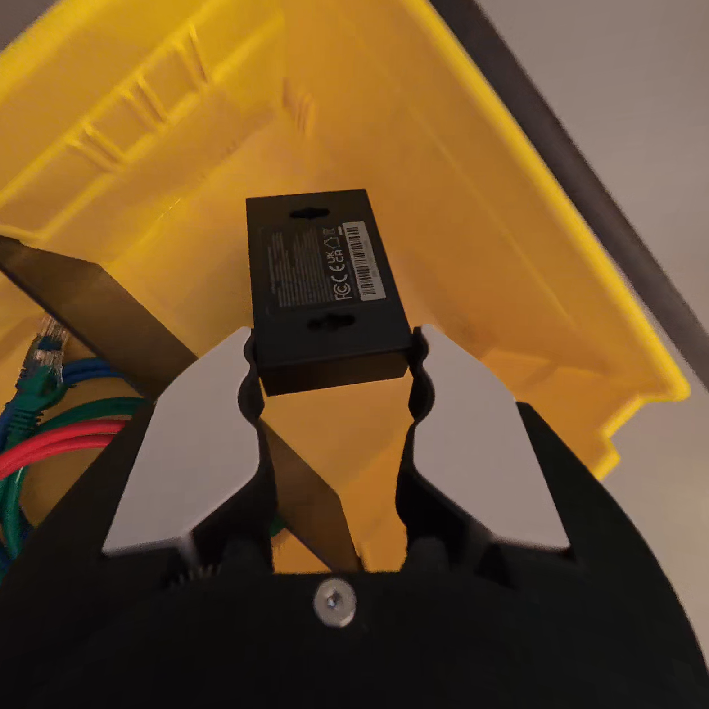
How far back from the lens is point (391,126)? About 0.145 m.
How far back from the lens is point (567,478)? About 0.075 m.
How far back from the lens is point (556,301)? About 0.151 m.
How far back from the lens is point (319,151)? About 0.198 m.
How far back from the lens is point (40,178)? About 0.116 m.
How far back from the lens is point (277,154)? About 0.194 m.
